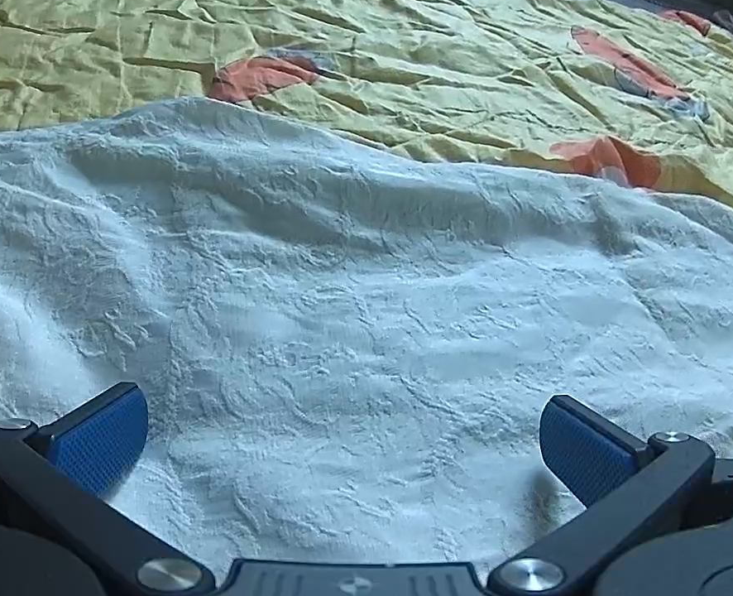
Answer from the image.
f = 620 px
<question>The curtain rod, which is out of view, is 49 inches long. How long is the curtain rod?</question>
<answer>The curtain rod is 49 inches long.</answer>
<question>What's the depth to the spot at pixel 286,80, in cm? Leave out the unit.</question>
<answer>31.6</answer>
<question>I'm trying to tell which is farther from the camera, the yellow quilt @ 162,36 or the spot at pixel 729,377.</question>
<answer>yellow quilt @ 162,36</answer>
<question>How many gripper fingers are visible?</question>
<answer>Two gripper fingers are visible.</answer>
<question>Tell me how far into the scene the spot at pixel 450,325 sits, measured from the camera. (Unit: cm) Leave out the unit.</question>
<answer>19.2</answer>
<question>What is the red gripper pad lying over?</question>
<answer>The gripper pads are blue, not red, and they are over a white cloth.</answer>
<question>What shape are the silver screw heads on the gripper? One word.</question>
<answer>Round</answer>
<question>Let me know how far beyond the spot at pixel 288,499 the spot at pixel 559,296 sits along the viewing direction. (Unit: cm) Leave out the unit.</question>
<answer>7.8</answer>
